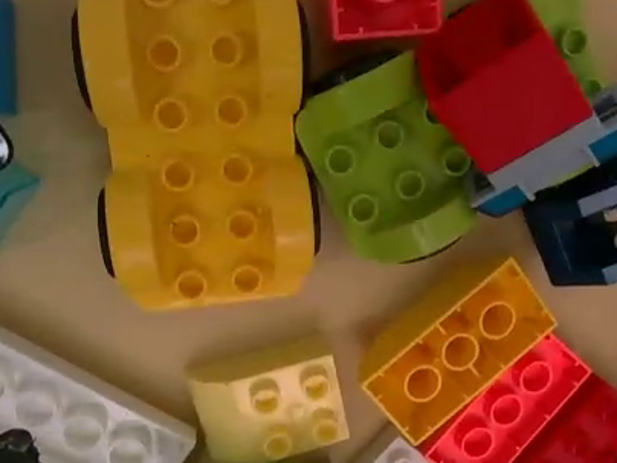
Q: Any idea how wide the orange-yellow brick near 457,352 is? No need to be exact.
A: About 4 cm.
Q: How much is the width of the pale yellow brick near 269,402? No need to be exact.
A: About 5 cm.
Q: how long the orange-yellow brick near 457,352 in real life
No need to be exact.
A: About 7 cm.
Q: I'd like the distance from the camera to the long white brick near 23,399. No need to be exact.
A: About 18 cm.
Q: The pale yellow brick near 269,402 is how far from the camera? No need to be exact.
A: About 19 cm.
